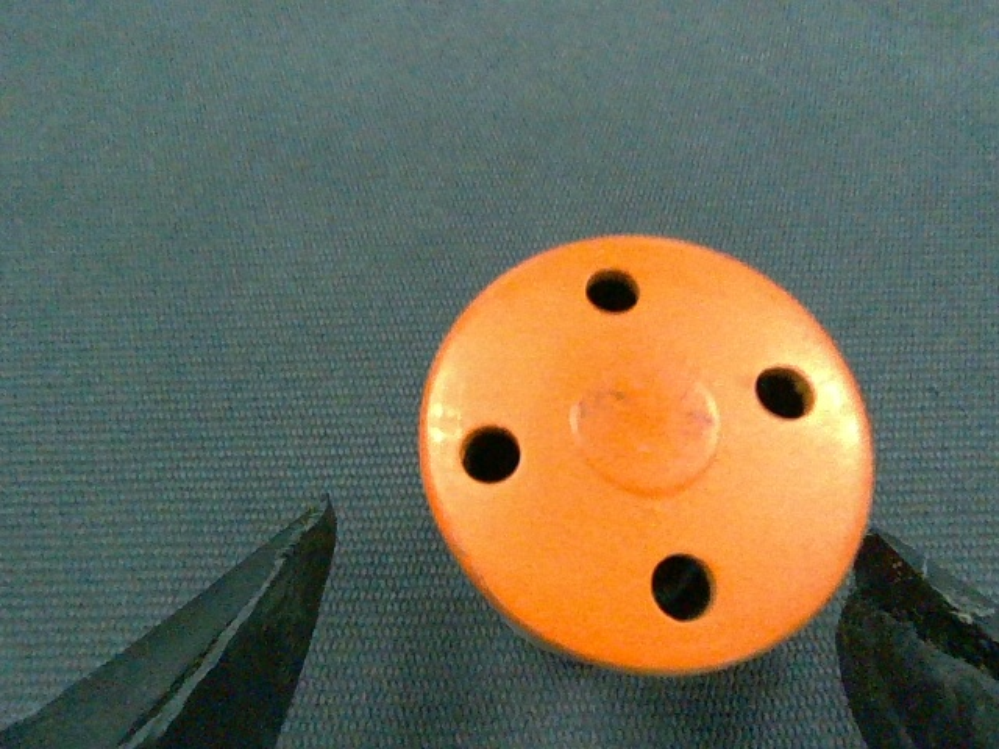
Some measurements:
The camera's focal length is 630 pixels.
Before the grasp: does the orange cap fit within a 8 cm grip aperture?
Yes.
